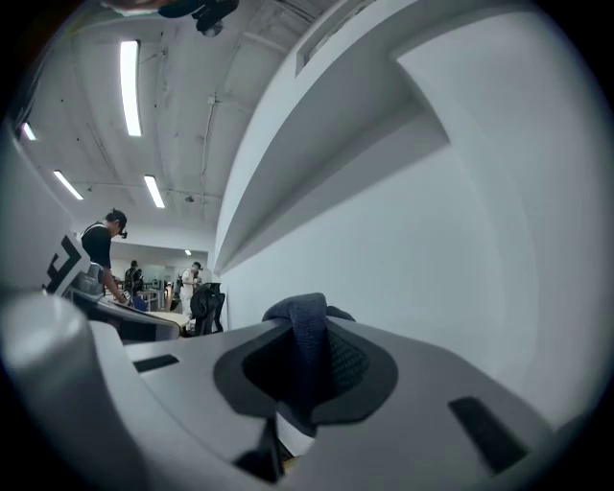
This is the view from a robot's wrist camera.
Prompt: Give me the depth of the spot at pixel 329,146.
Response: ~33.5 cm.

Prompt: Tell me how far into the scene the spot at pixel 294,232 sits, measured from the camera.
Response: ~49.5 cm.

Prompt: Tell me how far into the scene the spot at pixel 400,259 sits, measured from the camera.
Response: ~21.6 cm.

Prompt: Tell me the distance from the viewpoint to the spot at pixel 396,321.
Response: ~20.5 cm.

